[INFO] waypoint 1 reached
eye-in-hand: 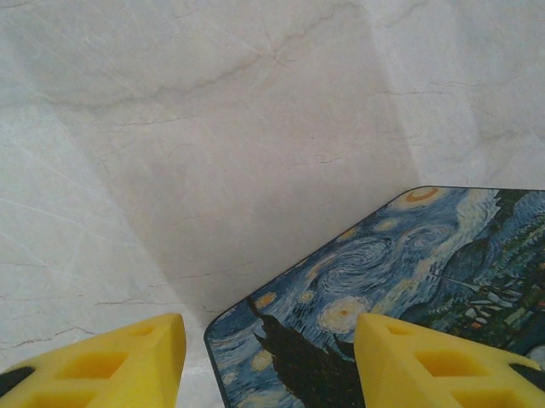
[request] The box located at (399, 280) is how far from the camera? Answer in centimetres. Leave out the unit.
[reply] 13.0
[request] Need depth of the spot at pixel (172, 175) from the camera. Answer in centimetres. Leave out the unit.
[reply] 18.7
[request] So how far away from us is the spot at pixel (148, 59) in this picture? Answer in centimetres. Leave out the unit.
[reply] 18.0
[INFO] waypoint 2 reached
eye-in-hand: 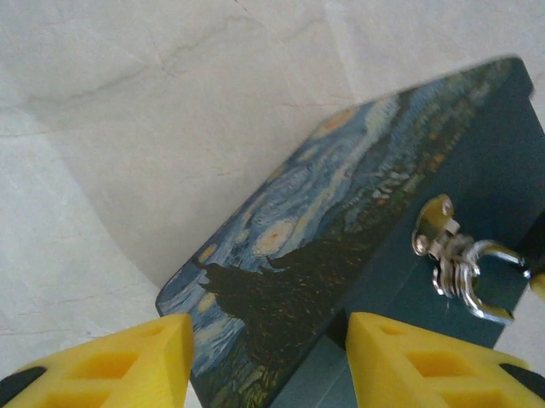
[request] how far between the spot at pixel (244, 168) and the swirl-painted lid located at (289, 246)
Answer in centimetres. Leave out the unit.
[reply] 10.1
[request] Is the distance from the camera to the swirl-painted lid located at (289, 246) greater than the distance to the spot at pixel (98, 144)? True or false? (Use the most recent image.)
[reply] False.
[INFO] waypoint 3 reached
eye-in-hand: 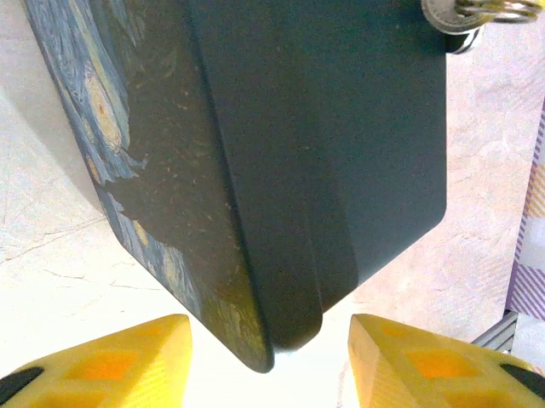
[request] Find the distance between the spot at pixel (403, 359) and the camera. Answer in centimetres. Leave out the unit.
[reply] 6.5
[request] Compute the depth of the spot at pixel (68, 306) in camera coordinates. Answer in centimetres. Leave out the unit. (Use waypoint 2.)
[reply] 17.6
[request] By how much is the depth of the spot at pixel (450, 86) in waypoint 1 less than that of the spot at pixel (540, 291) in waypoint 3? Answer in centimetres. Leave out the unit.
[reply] 32.1
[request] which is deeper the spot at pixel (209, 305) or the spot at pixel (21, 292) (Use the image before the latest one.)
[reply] spot at pixel (21, 292)
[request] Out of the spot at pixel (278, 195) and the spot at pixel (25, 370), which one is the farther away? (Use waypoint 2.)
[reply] spot at pixel (278, 195)
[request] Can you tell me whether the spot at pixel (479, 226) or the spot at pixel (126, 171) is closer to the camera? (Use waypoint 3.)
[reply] spot at pixel (126, 171)
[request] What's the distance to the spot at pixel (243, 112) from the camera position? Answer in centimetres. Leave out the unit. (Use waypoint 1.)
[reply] 19.8
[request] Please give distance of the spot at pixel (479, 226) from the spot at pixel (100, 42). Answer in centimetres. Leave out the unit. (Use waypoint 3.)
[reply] 47.6
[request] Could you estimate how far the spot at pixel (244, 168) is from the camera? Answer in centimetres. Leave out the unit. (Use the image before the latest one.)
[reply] 21.7
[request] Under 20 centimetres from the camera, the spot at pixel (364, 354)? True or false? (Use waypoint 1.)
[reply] True.
